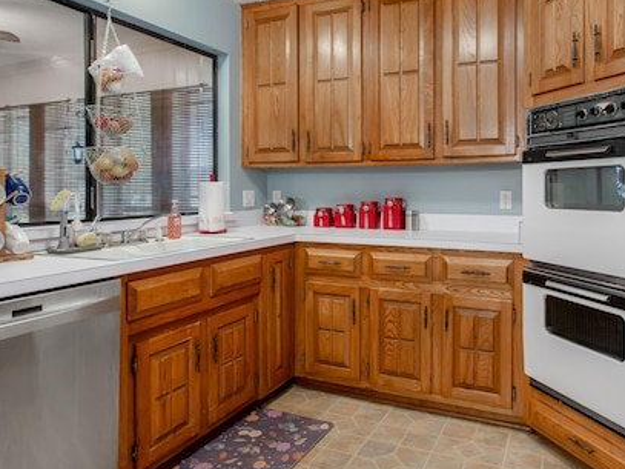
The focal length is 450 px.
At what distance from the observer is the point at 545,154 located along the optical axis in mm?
1829

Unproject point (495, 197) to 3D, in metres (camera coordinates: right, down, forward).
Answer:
(1.13, -0.23, 2.67)

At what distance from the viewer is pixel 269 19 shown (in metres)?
3.02

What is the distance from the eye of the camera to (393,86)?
2637 millimetres

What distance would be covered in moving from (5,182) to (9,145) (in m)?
0.31

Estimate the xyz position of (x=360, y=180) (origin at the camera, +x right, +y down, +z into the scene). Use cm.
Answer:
(34, -38, 311)

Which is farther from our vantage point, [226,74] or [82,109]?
[226,74]

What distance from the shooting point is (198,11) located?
2.81 metres

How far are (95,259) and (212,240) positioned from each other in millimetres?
688

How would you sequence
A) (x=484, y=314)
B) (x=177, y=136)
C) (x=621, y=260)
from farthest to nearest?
(x=177, y=136) → (x=484, y=314) → (x=621, y=260)

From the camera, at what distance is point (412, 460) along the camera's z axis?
6.58 feet

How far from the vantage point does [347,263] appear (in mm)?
2535

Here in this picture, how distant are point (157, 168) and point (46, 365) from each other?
151 centimetres

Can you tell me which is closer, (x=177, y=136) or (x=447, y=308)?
(x=447, y=308)

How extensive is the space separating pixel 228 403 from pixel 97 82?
164 cm

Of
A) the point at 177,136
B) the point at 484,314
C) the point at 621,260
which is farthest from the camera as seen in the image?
the point at 177,136

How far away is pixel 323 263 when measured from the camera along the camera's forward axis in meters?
2.61

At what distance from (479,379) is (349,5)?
2.30 m

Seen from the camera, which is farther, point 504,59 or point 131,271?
point 504,59

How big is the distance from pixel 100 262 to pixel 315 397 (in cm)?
146

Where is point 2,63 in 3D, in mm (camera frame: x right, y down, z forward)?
(-1309, -737, 2053)

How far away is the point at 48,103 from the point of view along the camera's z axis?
2.23m

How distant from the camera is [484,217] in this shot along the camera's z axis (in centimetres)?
270
